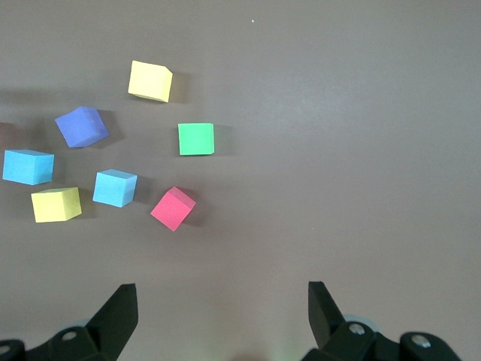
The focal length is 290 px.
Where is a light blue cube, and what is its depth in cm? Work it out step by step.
Location: (114, 189)
Opposite edges: (95, 183), (133, 192)
Size in pixels = √((133 - 95)² + (192 - 183)²) = 39 px
Physical size ≈ 7.6 cm
Depth = focal length × physical size / size in pixels = 290 × 7.6 / 39 = 56.5 cm
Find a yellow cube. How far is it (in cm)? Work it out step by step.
Location: (151, 80)
Opposite edges: (130, 77), (170, 85)
Size in pixels = √((170 - 130)² + (85 - 77)²) = 41 px
Physical size ≈ 7.5 cm
Depth = focal length × physical size / size in pixels = 290 × 7.5 / 41 = 53.0 cm
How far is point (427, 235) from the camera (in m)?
0.640
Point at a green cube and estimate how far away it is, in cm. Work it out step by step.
Location: (196, 135)
Opposite edges: (179, 139), (213, 139)
Size in pixels = 213 - 179 = 34 px
Physical size ≈ 6.7 cm
Depth = focal length × physical size / size in pixels = 290 × 6.7 / 34 = 57.1 cm
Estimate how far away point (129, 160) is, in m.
0.628
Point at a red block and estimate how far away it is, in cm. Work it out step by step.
Location: (170, 210)
Opposite edges: (162, 222), (184, 194)
Size in pixels = √((184 - 162)² + (222 - 194)²) = 36 px
Physical size ≈ 7.4 cm
Depth = focal length × physical size / size in pixels = 290 × 7.4 / 36 = 59.6 cm
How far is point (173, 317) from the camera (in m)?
0.681
